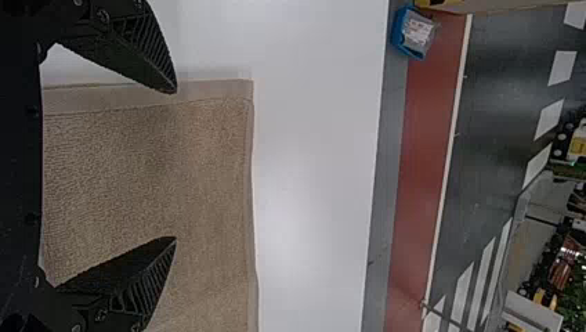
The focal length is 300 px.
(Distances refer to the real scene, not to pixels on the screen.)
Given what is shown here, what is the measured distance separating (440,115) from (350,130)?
2.426m

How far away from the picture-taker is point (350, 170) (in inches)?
15.93

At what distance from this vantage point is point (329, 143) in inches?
14.33

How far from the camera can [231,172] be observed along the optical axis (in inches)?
10.97

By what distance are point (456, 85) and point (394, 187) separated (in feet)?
3.707

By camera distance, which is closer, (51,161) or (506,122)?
(51,161)

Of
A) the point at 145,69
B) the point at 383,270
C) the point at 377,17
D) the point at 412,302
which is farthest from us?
the point at 412,302

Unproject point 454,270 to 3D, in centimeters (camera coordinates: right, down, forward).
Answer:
(202.3, 132.9, 373.6)

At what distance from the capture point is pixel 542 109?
5177 millimetres

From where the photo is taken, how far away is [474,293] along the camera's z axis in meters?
4.755

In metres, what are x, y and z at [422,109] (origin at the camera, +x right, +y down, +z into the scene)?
(0.970, -0.412, 2.243)

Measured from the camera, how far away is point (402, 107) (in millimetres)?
2054

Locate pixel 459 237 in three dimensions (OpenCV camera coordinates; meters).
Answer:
(2.001, 0.872, 3.576)

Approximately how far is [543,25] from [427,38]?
3.626 metres

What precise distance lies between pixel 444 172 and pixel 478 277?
2.915m

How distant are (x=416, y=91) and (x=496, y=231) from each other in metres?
4.032

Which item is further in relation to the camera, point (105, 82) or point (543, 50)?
point (543, 50)

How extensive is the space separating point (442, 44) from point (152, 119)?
8.266 feet

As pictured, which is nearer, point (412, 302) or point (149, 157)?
point (149, 157)

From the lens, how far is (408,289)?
2867 millimetres

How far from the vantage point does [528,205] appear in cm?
581.6

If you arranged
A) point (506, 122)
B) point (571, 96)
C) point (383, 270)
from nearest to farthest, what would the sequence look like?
point (383, 270), point (506, 122), point (571, 96)

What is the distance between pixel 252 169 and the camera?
0.977 ft
